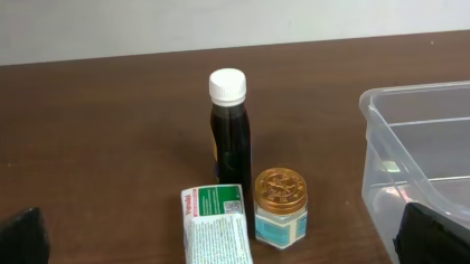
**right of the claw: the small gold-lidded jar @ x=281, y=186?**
Yes

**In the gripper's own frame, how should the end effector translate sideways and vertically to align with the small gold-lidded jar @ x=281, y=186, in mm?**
Go 42mm right and 107mm down.

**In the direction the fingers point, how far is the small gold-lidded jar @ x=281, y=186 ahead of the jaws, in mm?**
143mm ahead.

